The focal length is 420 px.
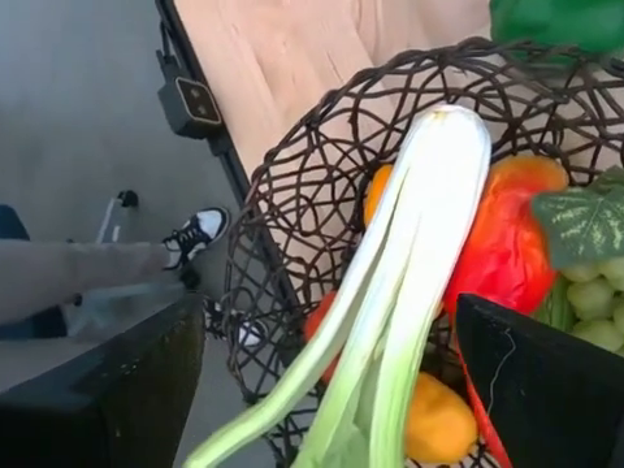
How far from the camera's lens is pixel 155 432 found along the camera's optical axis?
2.85 inches

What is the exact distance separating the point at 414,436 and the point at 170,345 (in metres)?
0.266

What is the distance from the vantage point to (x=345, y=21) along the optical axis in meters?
0.363

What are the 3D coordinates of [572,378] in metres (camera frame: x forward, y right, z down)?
(0.070, 0.042, 0.024)

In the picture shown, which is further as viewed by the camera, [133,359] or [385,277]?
[385,277]

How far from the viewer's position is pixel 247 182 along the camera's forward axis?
16.15 inches

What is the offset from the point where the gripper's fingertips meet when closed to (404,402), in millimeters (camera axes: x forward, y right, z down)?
(126, 45, 74)

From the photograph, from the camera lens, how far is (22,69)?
1.681 metres

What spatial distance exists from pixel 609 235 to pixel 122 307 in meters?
1.516

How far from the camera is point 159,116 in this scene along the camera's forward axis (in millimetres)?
1425

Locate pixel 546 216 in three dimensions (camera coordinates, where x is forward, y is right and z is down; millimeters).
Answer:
(230, 126, -9)

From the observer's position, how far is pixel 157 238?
4.784 ft

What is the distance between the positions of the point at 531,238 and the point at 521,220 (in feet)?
0.037

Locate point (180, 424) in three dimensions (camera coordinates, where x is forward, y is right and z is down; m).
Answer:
(0.085, -0.027, 0.039)

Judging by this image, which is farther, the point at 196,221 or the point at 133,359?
the point at 196,221

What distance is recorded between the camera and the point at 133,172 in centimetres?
148.5

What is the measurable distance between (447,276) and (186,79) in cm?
29.2

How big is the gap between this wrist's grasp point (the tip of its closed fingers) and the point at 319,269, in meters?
0.273

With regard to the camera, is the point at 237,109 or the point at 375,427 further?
the point at 237,109

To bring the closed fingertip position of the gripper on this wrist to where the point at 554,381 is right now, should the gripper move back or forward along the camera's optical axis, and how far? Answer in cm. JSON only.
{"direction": "back", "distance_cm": 3.5}

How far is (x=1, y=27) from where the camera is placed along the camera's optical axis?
1.715 m

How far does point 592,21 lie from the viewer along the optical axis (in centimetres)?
25.4

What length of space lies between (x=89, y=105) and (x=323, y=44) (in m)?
1.485

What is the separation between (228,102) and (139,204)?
1197 mm

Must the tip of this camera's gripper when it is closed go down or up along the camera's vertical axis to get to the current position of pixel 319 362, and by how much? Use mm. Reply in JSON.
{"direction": "down", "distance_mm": 63}

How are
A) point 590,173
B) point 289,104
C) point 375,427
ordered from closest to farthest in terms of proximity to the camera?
1. point 375,427
2. point 590,173
3. point 289,104

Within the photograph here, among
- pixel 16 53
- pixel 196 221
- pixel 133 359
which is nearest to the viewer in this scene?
pixel 133 359
